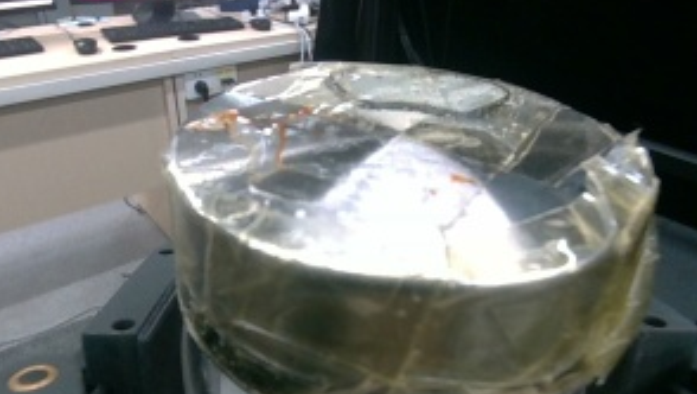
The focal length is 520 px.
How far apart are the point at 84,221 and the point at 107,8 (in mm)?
839

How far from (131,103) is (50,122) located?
241 millimetres

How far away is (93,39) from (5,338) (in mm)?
961

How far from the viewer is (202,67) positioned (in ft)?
5.264

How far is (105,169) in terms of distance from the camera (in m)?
1.413

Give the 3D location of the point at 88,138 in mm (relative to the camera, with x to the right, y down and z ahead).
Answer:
(-694, -155, 1352)

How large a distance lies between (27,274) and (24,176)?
67.4cm

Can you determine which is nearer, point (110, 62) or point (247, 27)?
point (110, 62)

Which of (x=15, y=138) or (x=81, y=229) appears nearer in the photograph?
(x=15, y=138)

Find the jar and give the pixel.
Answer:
(413, 231)

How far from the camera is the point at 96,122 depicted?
137.2cm

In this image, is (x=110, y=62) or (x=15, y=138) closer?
(x=15, y=138)

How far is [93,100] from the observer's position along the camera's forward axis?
1.349 metres

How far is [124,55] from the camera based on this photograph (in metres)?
1.502

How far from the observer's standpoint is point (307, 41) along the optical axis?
1819 millimetres

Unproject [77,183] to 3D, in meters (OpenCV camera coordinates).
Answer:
(-0.737, -0.035, 1.363)

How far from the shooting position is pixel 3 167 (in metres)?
1.215

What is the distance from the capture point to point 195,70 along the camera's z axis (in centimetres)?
159.0
